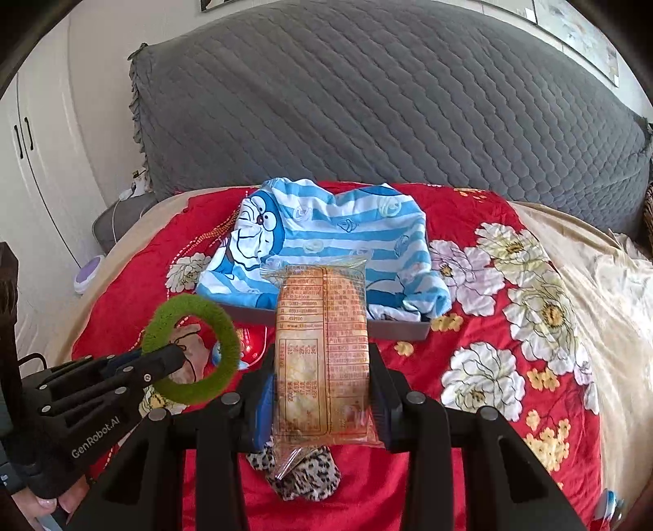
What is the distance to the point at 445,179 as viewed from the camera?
1.875ft

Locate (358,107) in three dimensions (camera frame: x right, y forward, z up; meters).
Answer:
(0.084, 0.499, 0.438)

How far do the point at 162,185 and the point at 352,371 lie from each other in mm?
911

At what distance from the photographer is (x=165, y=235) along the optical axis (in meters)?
0.464

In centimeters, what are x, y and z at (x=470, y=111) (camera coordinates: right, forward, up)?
(37.2, 44.0, 44.3)

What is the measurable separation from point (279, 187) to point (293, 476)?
41.3 cm

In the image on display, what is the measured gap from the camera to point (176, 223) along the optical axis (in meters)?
0.498

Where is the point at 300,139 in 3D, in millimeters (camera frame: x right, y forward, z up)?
(-61, 572, 380)

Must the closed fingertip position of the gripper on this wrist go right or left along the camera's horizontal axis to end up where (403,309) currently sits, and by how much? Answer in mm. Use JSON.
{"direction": "right", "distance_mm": 81}

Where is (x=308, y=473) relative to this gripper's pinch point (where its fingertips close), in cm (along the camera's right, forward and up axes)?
(-1.5, 4.3, -12.6)

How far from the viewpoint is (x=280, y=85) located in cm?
48.0

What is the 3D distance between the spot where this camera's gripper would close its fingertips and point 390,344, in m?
0.170

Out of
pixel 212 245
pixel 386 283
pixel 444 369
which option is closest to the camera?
pixel 444 369

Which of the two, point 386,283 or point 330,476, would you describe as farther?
point 386,283

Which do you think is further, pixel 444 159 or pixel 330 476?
pixel 444 159

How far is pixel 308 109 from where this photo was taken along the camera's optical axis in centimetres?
51.7

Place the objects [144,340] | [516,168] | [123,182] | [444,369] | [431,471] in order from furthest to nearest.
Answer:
1. [123,182]
2. [516,168]
3. [444,369]
4. [144,340]
5. [431,471]

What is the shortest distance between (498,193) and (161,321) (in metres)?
0.784

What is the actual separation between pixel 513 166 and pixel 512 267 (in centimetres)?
42.4

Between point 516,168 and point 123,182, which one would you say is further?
point 123,182

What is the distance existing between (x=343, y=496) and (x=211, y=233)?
18.85 inches

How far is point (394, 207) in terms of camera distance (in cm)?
37.0

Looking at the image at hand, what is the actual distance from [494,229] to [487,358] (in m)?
0.267

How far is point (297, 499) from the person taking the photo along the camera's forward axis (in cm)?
16.3

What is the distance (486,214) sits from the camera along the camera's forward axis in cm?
40.8

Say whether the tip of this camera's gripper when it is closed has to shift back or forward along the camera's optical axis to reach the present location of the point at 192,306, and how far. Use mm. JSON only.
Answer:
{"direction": "forward", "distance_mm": 30}

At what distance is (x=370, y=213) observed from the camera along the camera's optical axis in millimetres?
385
